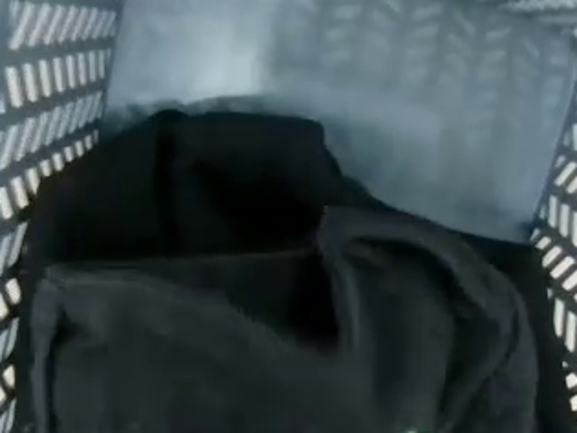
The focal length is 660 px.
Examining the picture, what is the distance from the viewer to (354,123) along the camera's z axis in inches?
11.29

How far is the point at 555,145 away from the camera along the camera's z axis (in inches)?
11.49

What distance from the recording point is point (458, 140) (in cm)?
29.0

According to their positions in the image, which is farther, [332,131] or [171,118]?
[332,131]

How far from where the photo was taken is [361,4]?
0.891ft

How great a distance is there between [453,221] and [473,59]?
7.4 centimetres

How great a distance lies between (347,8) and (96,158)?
0.394 ft

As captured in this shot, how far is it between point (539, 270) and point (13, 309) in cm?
21.6

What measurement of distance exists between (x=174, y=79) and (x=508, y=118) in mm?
146

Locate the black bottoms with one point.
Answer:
(284, 349)

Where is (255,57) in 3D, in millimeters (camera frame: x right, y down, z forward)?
(-14, -67, 278)

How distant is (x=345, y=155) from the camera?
0.29m

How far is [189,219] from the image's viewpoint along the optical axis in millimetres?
242

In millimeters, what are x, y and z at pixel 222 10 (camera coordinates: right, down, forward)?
(-27, -87, 272)

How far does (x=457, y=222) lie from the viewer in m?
0.30

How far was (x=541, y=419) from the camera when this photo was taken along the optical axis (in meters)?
0.23

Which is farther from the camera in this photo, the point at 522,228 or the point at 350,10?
the point at 522,228
